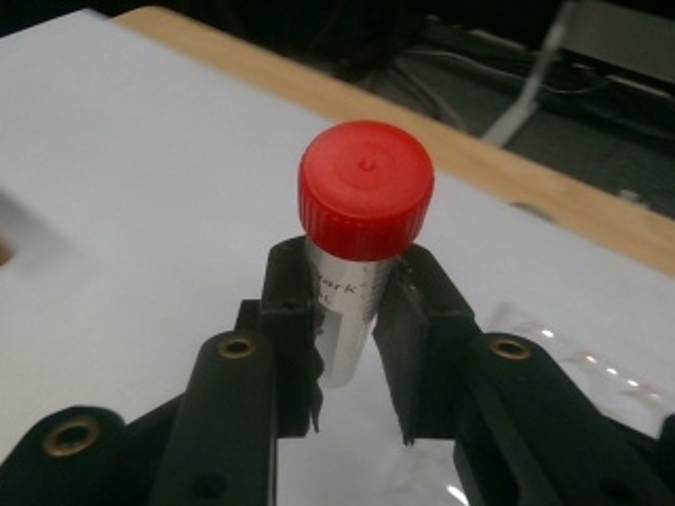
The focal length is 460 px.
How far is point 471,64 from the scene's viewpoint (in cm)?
185.8

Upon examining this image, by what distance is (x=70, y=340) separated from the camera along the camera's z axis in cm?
25.1

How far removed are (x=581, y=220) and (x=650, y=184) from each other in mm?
1291

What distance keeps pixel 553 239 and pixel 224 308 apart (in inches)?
9.65

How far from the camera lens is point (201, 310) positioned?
0.902 feet

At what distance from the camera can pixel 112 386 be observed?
0.24 m

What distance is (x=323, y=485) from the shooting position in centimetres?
22.1

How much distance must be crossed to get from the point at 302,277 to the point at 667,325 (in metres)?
0.32

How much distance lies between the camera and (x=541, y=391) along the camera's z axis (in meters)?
0.06

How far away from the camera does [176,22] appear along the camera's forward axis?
56.7 centimetres

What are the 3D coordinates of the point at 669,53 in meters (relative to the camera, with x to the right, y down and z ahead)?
(0.918, -0.554, 1.347)

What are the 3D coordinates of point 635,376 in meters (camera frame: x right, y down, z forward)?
(0.175, 0.073, 0.283)

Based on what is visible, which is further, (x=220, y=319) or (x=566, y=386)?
(x=220, y=319)

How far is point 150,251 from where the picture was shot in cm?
30.0

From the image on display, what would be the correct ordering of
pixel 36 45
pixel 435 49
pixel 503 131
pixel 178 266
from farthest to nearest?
pixel 435 49, pixel 503 131, pixel 36 45, pixel 178 266

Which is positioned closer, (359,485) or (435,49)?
(359,485)

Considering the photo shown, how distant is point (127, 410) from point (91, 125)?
0.27m

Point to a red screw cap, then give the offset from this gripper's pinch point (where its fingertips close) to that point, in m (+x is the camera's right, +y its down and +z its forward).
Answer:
(359, 258), offset (0.004, -0.008, -0.039)
